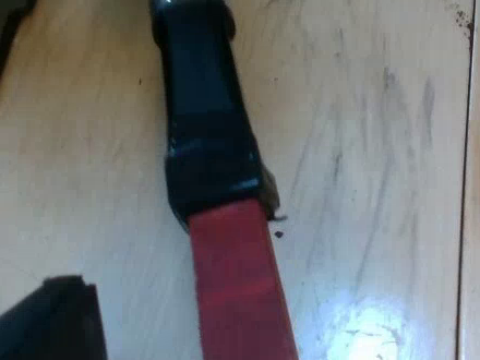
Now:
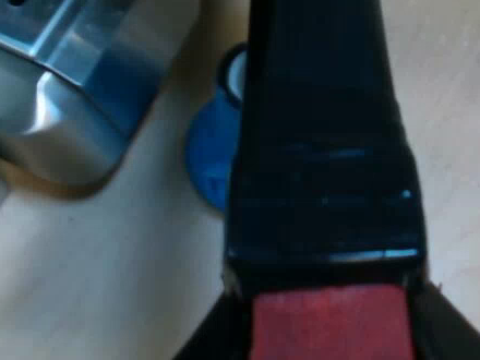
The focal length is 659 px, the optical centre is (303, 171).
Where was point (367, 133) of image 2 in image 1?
moved
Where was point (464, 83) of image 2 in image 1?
[169, 281]
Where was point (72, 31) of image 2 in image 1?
out of view
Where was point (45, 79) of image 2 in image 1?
out of view
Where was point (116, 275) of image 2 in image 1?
out of view
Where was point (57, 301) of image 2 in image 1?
out of view
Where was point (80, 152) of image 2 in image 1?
out of view
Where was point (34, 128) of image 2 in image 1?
out of view
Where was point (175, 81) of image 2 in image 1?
out of view
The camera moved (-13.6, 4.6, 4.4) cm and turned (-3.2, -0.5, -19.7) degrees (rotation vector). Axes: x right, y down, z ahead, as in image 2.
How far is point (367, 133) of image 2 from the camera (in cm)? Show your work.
In image 1: it moved, so can't triangulate
Estimated depth ≈ 9.1 cm
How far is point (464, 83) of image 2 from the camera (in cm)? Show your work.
In image 1: (169, 281)
Lens distortion: small
With the camera's turn undone = (169, 281) rotated by (3.2, 0.5, 19.7) degrees = (153, 194)
Shift in x = 153 − 464 = -311 px
Pixels from centre = 153 − 303 = -150 px
Depth = (focal length × move right − pixels from centre × move ahead) ÷ shift = (659 × (-13.6) − (-150) × 4.4) ÷ (-311) = (-8962.4 − (-660)) ÷ (-311) = -8302.4 ÷ (-311) = 26.7 cm
